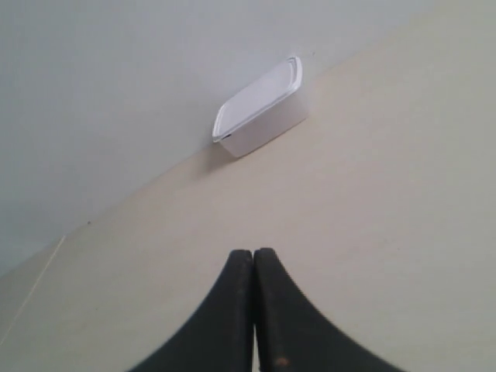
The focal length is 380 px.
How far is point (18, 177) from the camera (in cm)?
93.8
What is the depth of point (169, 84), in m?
0.753
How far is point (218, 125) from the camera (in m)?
0.702
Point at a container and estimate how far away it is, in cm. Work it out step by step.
Pixel: (269, 106)
Opposite edges: (216, 142), (300, 85)
Span in the image = √((300 - 216)² + (142 - 85)²) = 102 px
Actual span ≈ 17.6 cm
Distance from the camera = focal length · actual span / span in the image = 380 · 17.6 / 102 = 65.6 cm
